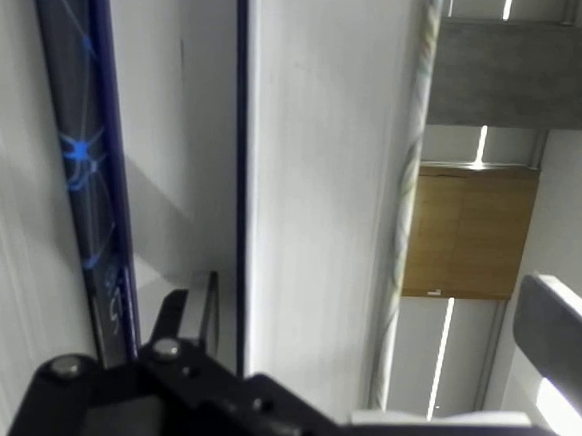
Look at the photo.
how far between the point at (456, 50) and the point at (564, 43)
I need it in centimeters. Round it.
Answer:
~62 cm
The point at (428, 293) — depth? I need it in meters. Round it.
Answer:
~4.33 m
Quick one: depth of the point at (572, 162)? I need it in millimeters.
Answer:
~3614 mm
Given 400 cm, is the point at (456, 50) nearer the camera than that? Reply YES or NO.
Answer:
YES
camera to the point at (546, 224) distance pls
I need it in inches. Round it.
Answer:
~152 in
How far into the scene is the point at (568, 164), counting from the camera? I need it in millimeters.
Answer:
~3657 mm
